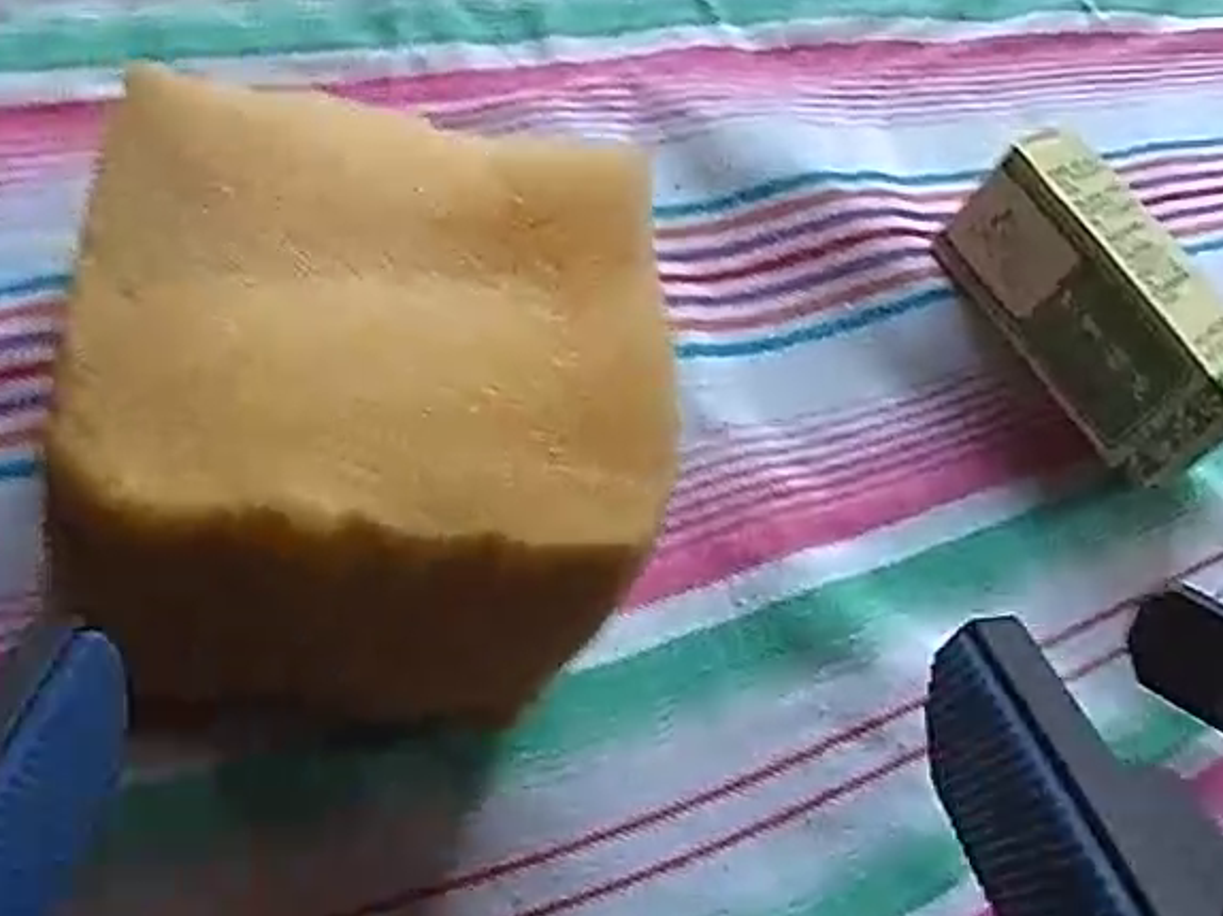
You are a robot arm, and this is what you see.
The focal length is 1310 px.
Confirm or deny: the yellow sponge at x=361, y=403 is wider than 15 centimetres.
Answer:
no
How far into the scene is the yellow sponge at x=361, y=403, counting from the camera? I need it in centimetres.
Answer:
Close to 15.0 centimetres.
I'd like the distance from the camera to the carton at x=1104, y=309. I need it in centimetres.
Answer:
Looks like 23.1 centimetres.
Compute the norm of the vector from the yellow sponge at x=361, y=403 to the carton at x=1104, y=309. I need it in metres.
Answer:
Close to 0.153 metres.
